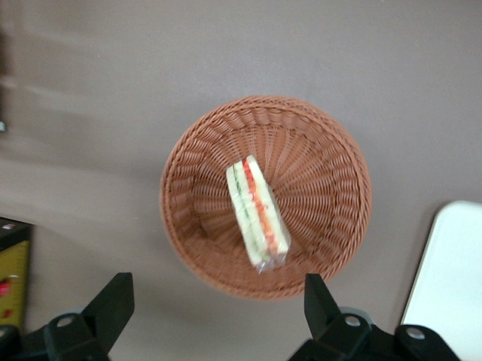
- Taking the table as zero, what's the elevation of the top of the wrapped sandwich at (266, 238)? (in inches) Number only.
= 5
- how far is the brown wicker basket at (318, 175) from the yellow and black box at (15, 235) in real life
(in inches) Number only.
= 19
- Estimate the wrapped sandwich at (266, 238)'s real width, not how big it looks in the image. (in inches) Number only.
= 2
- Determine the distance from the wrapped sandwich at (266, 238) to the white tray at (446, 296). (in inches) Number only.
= 14
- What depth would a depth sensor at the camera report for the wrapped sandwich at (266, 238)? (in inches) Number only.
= 14
